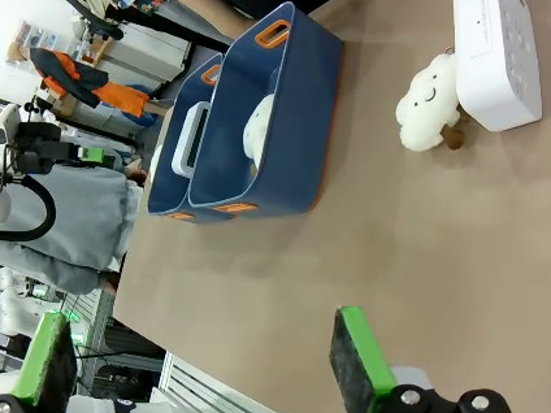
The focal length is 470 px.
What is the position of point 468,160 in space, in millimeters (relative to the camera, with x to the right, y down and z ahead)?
(176, -40, 404)

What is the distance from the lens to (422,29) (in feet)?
1.635

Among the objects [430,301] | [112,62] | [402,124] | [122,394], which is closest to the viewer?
[430,301]

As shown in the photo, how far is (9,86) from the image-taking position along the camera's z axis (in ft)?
13.031

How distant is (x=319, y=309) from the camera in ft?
1.704

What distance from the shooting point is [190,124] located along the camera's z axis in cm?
81.3

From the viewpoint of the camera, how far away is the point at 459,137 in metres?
0.399

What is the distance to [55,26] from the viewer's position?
4.198 metres

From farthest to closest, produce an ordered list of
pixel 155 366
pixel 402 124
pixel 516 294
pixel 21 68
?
pixel 21 68 > pixel 155 366 > pixel 402 124 > pixel 516 294

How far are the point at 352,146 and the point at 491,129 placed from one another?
8.25 inches

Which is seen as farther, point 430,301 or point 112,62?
point 112,62

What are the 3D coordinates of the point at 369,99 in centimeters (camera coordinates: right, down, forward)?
(11.4, -12.8, 55.0)

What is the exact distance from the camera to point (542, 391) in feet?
0.929

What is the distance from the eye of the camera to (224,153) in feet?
2.348

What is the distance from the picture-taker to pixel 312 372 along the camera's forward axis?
49.3 centimetres

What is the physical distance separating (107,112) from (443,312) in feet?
17.200

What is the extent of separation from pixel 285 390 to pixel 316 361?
6.1 centimetres

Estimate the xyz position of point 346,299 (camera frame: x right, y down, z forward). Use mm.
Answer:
(75, 98, 489)

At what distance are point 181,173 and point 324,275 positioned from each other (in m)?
0.390

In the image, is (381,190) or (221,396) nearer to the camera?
(381,190)

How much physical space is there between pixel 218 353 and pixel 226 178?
0.265m

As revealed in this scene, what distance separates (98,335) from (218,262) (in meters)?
1.541

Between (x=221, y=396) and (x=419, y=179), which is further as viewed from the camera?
(x=221, y=396)
